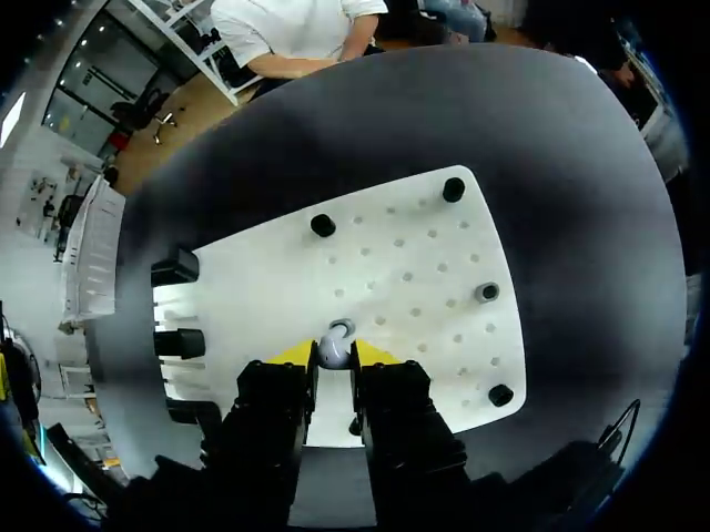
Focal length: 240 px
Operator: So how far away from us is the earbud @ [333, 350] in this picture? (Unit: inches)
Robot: Close to 3.4 inches.
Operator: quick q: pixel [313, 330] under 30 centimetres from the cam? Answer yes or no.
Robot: yes
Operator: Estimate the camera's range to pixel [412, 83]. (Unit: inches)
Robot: 6.3 inches or so.
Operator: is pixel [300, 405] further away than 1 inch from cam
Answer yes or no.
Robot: yes
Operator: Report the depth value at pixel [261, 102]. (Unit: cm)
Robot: The camera is 21.3 centimetres from pixel [261, 102].
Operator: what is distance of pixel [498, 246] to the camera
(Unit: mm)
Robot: Pixel [498, 246] sits about 113 millimetres away.
